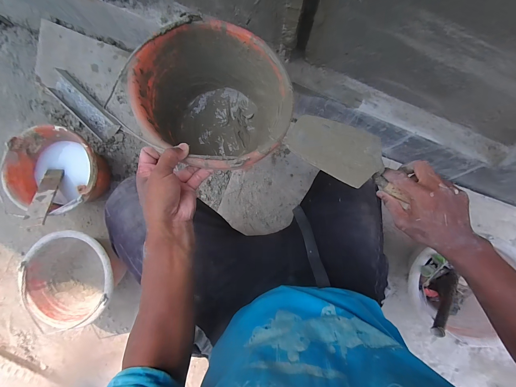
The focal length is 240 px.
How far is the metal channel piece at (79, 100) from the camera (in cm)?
76.1
